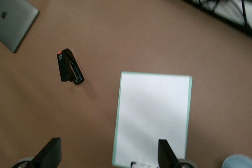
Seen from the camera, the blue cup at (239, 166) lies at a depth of 15.1 inches.
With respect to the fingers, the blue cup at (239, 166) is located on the right.
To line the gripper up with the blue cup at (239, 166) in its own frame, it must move 6.3 inches down.
